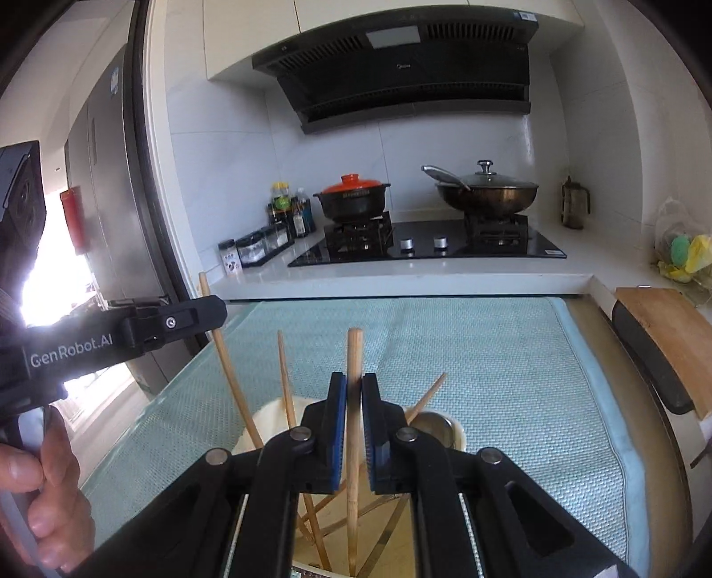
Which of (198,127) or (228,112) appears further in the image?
(228,112)

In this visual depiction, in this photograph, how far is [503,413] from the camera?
288 mm

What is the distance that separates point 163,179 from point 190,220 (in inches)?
6.24

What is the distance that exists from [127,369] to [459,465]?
229.0cm

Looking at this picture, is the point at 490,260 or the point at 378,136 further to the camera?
the point at 378,136

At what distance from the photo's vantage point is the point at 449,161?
35.30 inches

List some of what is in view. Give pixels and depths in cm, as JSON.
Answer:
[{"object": "holder", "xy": [272, 414], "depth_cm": 20.9}, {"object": "metal spoon", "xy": [430, 420], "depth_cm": 17.4}]

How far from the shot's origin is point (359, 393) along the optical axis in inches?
4.59

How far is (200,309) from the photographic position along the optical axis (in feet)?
0.414

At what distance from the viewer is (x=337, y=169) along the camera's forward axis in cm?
103.7

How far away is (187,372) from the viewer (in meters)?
0.484

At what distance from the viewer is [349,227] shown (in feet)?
2.737

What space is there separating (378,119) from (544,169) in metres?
0.687

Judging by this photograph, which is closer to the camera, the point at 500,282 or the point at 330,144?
the point at 500,282

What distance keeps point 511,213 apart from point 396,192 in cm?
51.8

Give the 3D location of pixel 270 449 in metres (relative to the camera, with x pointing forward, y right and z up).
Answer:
(0.069, -0.023, -0.041)

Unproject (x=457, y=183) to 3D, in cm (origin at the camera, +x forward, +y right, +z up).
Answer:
(55.7, 24.7, 28.8)

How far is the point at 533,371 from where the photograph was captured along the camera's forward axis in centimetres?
33.4
